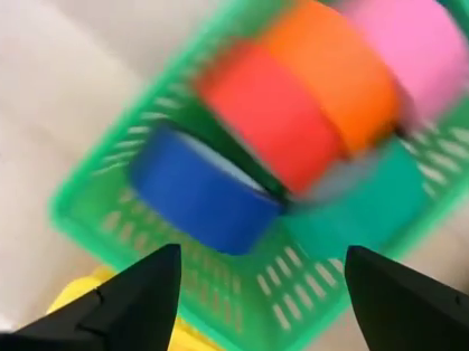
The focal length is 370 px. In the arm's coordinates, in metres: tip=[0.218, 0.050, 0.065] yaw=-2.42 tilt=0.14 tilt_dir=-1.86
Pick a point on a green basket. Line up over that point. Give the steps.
Green basket: at (263, 297)
Where the gripper would land: (249, 220)
Gap right in the picture ~ 0.011 m
Gap up in the picture ~ -0.047 m
Picture right, in the arm's axes = (cos(yaw), sin(yaw)) = (cos(-2.42), sin(-2.42)) = (-0.751, -0.661)
Picture up, in the arm's axes = (-sin(yaw), cos(yaw)) = (0.661, -0.751)
Move = gap right * picture right + gap up * picture up = 0.011 * (-0.751, -0.661) + (-0.047) * (0.661, -0.751) = (-0.039, 0.028) m
Goal = tip + move = (0.218, 0.050) + (-0.039, 0.028) = (0.179, 0.078) m
Length of the move = sqrt((-0.039)**2 + 0.028**2) = 0.048 m
Lined up before the move (within 0.02 m)? 0.048 >= 0.02, so no
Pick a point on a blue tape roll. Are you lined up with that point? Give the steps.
Blue tape roll: at (202, 193)
Where the gripper would land: (249, 220)
Gap right in the picture ~ -0.018 m
Gap up in the picture ~ 0.012 m
Picture right, in the arm's axes = (cos(yaw), sin(yaw)) = (cos(-2.42), sin(-2.42)) = (-0.751, -0.661)
Picture up, in the arm's axes = (-sin(yaw), cos(yaw)) = (0.661, -0.751)
Move = gap right * picture right + gap up * picture up = -0.018 * (-0.751, -0.661) + 0.012 * (0.661, -0.751) = (0.021, 0.003) m
Goal = tip + move = (0.218, 0.050) + (0.021, 0.003) = (0.239, 0.053) m
Length of the move = sqrt(0.021**2 + 0.003**2) = 0.021 m
Lined up (within 0.02 m)? 0.021 >= 0.02, so no
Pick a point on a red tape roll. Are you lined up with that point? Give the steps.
Red tape roll: at (265, 107)
Where the gripper would land: (249, 220)
Gap right in the picture ~ 0.005 m
Gap up in the picture ~ 0.044 m
Picture right, in the arm's axes = (cos(yaw), sin(yaw)) = (cos(-2.42), sin(-2.42)) = (-0.751, -0.661)
Picture up, in the arm's axes = (-sin(yaw), cos(yaw)) = (0.661, -0.751)
Move = gap right * picture right + gap up * picture up = 0.005 * (-0.751, -0.661) + 0.044 * (0.661, -0.751) = (0.025, -0.036) m
Goal = tip + move = (0.218, 0.050) + (0.025, -0.036) = (0.243, 0.014) m
Length of the move = sqrt(0.025**2 + (-0.036)**2) = 0.044 m
Lined up (within 0.02 m)? 0.044 >= 0.02, so no
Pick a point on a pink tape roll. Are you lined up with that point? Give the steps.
Pink tape roll: at (407, 27)
Where the gripper would land: (249, 220)
Gap right in the picture ~ 0.054 m
Gap up in the picture ~ 0.071 m
Picture right, in the arm's axes = (cos(yaw), sin(yaw)) = (cos(-2.42), sin(-2.42)) = (-0.751, -0.661)
Picture up, in the arm's axes = (-sin(yaw), cos(yaw)) = (0.661, -0.751)
Move = gap right * picture right + gap up * picture up = 0.054 * (-0.751, -0.661) + 0.071 * (0.661, -0.751) = (0.006, -0.089) m
Goal = tip + move = (0.218, 0.050) + (0.006, -0.089) = (0.224, -0.039) m
Length of the move = sqrt(0.006**2 + (-0.089)**2) = 0.089 m
Lined up (within 0.02 m)? 0.089 >= 0.02, so no
